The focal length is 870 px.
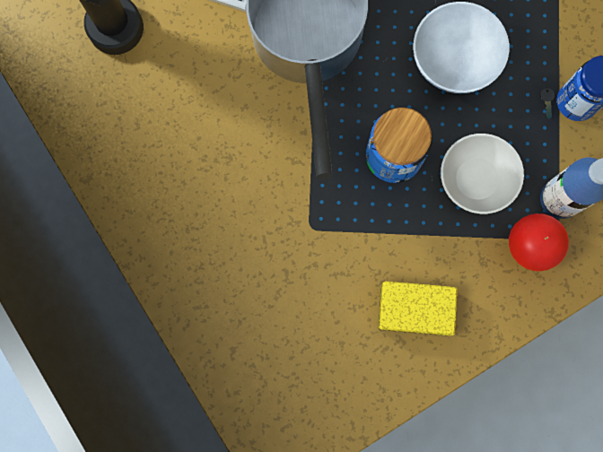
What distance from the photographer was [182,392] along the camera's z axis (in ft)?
4.752

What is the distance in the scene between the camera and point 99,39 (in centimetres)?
127.5

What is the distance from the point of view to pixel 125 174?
1.279m

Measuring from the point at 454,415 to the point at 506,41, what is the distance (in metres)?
0.950

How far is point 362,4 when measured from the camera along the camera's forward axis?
4.115 ft

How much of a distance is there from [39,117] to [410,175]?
0.557m

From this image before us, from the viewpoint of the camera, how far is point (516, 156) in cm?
123.6

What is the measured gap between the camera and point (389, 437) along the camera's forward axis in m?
1.913

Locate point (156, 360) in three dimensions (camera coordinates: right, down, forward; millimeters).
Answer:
(-233, 216, 1392)

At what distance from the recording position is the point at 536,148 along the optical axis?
1278 mm

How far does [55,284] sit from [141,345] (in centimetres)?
33.9

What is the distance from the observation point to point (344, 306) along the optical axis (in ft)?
4.086

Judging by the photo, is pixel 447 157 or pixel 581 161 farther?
pixel 447 157

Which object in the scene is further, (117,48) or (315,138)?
(117,48)

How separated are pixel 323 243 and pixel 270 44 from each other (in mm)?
310

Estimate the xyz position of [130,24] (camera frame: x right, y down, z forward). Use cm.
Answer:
(-25.2, -29.8, 127.8)

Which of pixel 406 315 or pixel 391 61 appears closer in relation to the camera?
pixel 406 315
